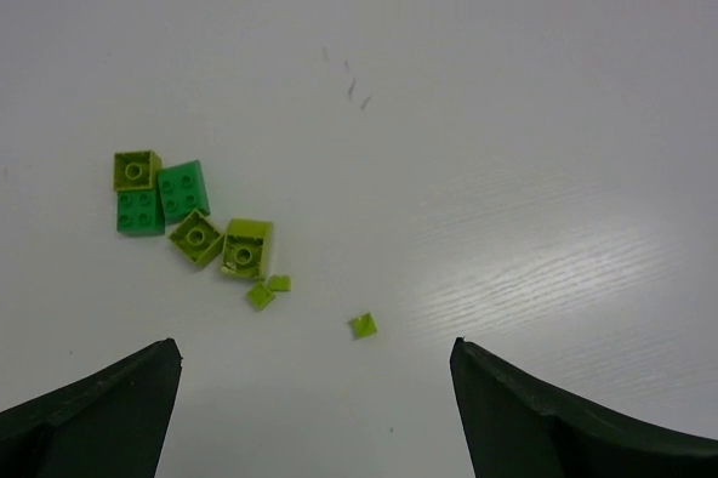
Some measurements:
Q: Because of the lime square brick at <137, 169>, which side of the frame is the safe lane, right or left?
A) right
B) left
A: A)
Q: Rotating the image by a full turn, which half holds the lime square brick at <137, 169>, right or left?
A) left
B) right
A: A)
